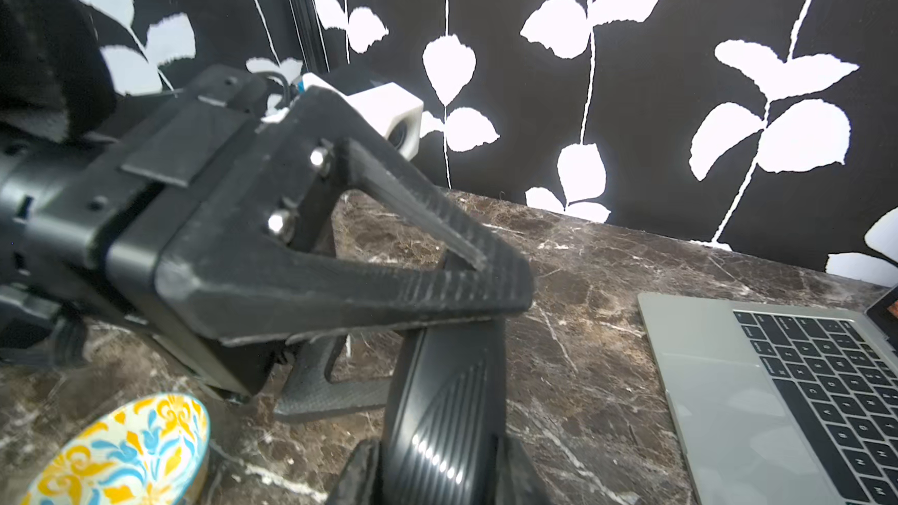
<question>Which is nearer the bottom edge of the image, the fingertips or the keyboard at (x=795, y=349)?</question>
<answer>the fingertips</answer>
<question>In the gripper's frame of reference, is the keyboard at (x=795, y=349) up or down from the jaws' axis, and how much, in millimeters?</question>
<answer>down by 139 mm</answer>
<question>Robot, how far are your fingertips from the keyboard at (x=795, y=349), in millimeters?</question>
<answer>428 mm</answer>
